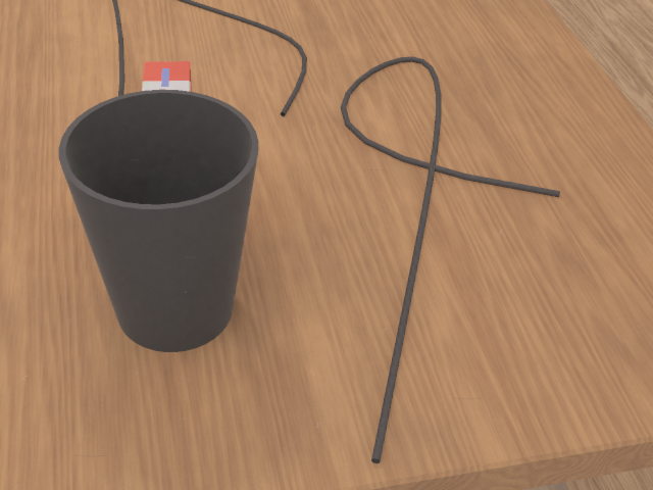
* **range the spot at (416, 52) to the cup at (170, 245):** 0.364 meters
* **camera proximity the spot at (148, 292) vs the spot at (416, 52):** The spot at (148, 292)
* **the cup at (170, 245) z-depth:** 0.366 meters
